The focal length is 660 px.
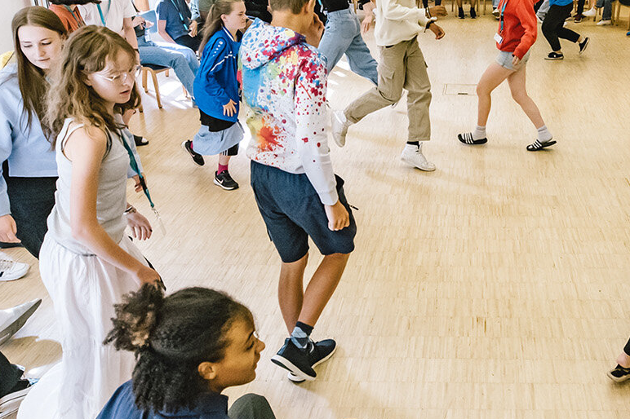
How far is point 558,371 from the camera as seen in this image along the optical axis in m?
2.98

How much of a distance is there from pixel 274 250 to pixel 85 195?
6.84 ft

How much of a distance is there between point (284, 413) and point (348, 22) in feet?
12.0

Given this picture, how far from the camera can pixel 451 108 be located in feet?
21.6

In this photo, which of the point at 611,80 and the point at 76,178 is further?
the point at 611,80

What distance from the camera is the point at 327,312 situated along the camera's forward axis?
3606 mm

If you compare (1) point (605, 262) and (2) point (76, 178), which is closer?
(2) point (76, 178)

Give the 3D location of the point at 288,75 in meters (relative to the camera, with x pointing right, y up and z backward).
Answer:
(-0.09, 0.53, -2.64)

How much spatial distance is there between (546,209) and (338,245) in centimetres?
210

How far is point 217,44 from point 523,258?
2.30 metres

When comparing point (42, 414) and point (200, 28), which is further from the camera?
point (200, 28)

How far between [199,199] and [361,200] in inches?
45.7

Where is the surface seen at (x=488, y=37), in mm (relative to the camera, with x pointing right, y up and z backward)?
(2690, 2678, -9864)

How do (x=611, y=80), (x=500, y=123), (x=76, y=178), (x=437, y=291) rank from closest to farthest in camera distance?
(x=76, y=178)
(x=437, y=291)
(x=500, y=123)
(x=611, y=80)

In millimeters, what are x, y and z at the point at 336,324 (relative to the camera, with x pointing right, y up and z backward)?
(137, -574, -3508)

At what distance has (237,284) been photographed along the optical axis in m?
3.95

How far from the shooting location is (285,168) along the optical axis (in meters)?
2.81

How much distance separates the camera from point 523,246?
4.03 meters

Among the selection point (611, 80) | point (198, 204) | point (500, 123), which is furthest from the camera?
point (611, 80)

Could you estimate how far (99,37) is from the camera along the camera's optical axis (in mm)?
2313

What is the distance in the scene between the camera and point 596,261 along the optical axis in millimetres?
3765

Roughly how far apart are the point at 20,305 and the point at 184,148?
8.28 feet

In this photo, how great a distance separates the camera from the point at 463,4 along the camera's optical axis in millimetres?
12103
